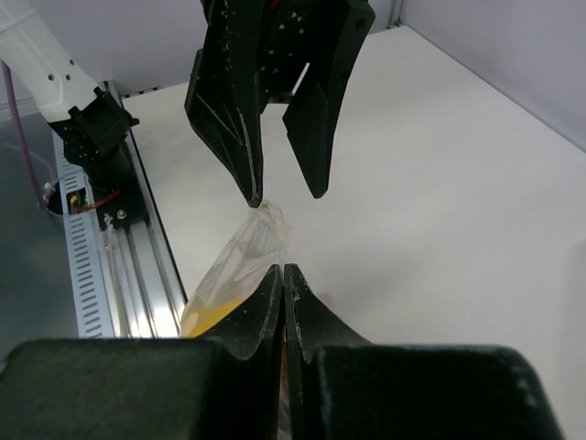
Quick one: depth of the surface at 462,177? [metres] That's 0.588 metres.
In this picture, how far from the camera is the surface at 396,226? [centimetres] I'd say 52.9 centimetres.
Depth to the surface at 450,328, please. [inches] Approximately 17.2 inches.
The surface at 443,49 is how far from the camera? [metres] The camera is 0.848 metres from the surface at 443,49.
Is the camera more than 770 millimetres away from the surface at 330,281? Nope.
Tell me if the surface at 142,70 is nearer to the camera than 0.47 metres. Nope.
